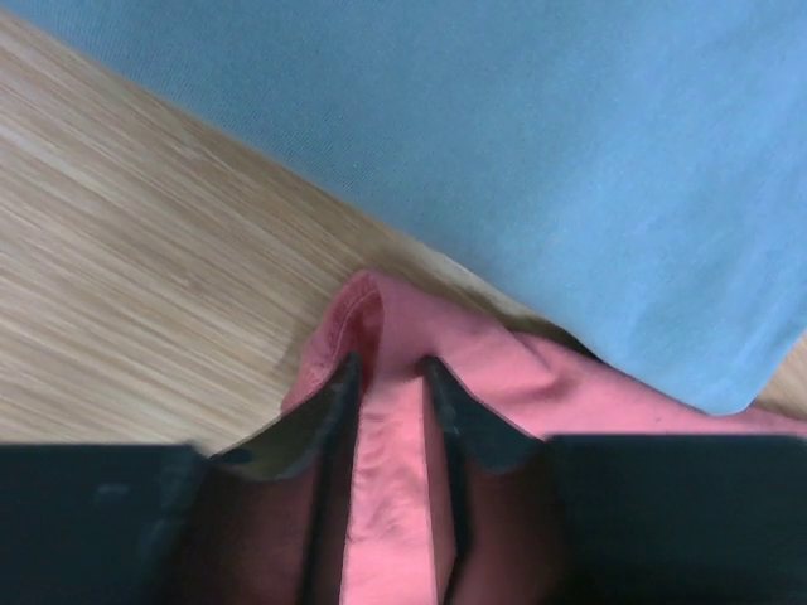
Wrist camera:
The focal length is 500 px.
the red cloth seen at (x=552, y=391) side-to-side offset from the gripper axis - 2.2 inches right
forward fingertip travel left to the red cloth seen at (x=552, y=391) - 0.3 inches
